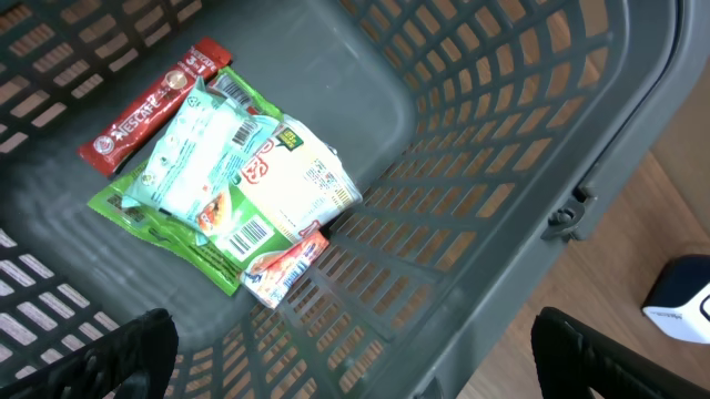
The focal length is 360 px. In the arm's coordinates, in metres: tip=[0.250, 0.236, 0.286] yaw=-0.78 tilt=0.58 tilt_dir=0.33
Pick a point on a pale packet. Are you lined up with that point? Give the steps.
Pale packet: at (201, 155)
Spot straight below the gripper: (283, 255)
Offset right in the picture ≈ -0.067 m
Offset up in the picture ≈ 0.081 m
Picture right, in the arm's axes = (cos(yaw), sin(yaw)) = (cos(-0.78), sin(-0.78)) = (0.711, -0.703)
Picture up, in the arm's axes = (-sin(yaw), cos(yaw)) = (0.703, 0.711)
Move = offset right × picture right + offset up × picture up = -0.067 × (0.711, -0.703) + 0.081 × (0.703, 0.711) = (0.009, 0.105) m
New position = tip + move = (0.250, 0.236) + (0.009, 0.105) = (0.259, 0.341) m
Length of the move = √(0.009² + 0.105²) = 0.105 m
Lined up (within 0.02 m)? 0.105 ≥ 0.02, so no
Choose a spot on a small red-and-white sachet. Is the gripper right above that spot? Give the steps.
Small red-and-white sachet: at (283, 265)
Spot straight below the gripper: (283, 255)
Offset right in the picture ≈ 0.001 m
Offset up in the picture ≈ -0.008 m
Picture right, in the arm's axes = (cos(yaw), sin(yaw)) = (cos(-0.78), sin(-0.78)) = (0.711, -0.703)
Picture up, in the arm's axes = (-sin(yaw), cos(yaw)) = (0.703, 0.711)
Move = offset right × picture right + offset up × picture up = 0.001 × (0.711, -0.703) + (-0.008) × (0.703, 0.711) = (-0.005, -0.006) m
New position = tip + move = (0.250, 0.236) + (-0.005, -0.006) = (0.245, 0.230) m
Length of the move = √((-0.005)² + (-0.006)²) = 0.008 m
Lined up (within 0.02 m)? 0.008 < 0.02, so yes
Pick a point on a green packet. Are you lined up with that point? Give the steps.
Green packet: at (133, 215)
Spot straight below the gripper: (283, 255)
Offset right in the picture ≈ -0.122 m
Offset up in the picture ≈ 0.031 m
Picture right, in the arm's axes = (cos(yaw), sin(yaw)) = (cos(-0.78), sin(-0.78)) = (0.711, -0.703)
Picture up, in the arm's axes = (-sin(yaw), cos(yaw)) = (0.703, 0.711)
Move = offset right × picture right + offset up × picture up = -0.122 × (0.711, -0.703) + 0.031 × (0.703, 0.711) = (-0.065, 0.108) m
New position = tip + move = (0.250, 0.236) + (-0.065, 0.108) = (0.185, 0.344) m
Length of the move = √((-0.065)² + 0.108²) = 0.126 m
Lined up (within 0.02 m)? 0.126 ≥ 0.02, so no
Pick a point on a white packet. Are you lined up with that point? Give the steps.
White packet: at (305, 176)
Spot straight below the gripper: (283, 255)
Offset right in the picture ≈ 0.012 m
Offset up in the picture ≈ 0.061 m
Picture right, in the arm's axes = (cos(yaw), sin(yaw)) = (cos(-0.78), sin(-0.78)) = (0.711, -0.703)
Picture up, in the arm's axes = (-sin(yaw), cos(yaw)) = (0.703, 0.711)
Move = offset right × picture right + offset up × picture up = 0.012 × (0.711, -0.703) + 0.061 × (0.703, 0.711) = (0.051, 0.035) m
New position = tip + move = (0.250, 0.236) + (0.051, 0.035) = (0.301, 0.271) m
Length of the move = √(0.051² + 0.035²) = 0.062 m
Lined up (within 0.02 m)? 0.062 ≥ 0.02, so no
